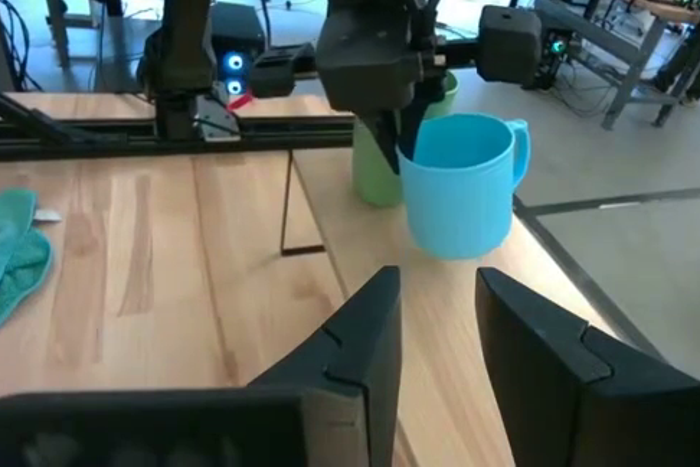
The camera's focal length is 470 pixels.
Q1. As the wrist camera sees it, which direction, left or right, takes the gripper away from contact with the handle?
A1. Left.

Q2. If motion from the handle's position to the green tumbler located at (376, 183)'s position continued one more equal step, would it end up to the left or right of the green tumbler?
A2. Left.

Q3. Suppose a fan blew on the blue mug from the side that faces the centre of the picture. Which way would it get pushed, right or left?
A3. Right.

